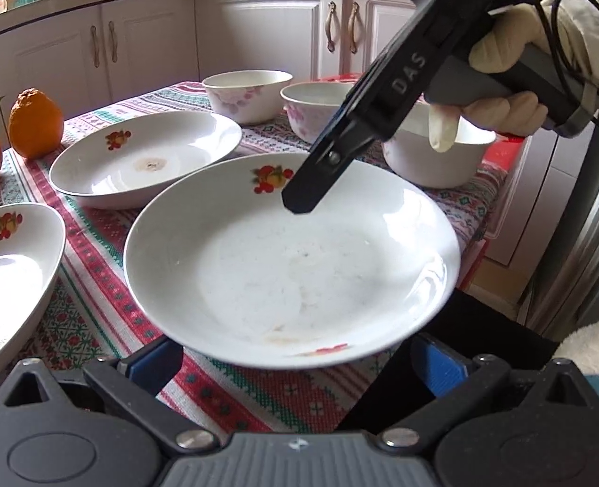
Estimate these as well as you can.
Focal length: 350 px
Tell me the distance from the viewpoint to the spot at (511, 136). 48.4 centimeters
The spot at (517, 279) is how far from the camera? 86.0 centimeters
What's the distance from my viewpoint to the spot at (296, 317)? 16.8 centimeters
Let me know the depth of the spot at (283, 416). 13.5 centimeters
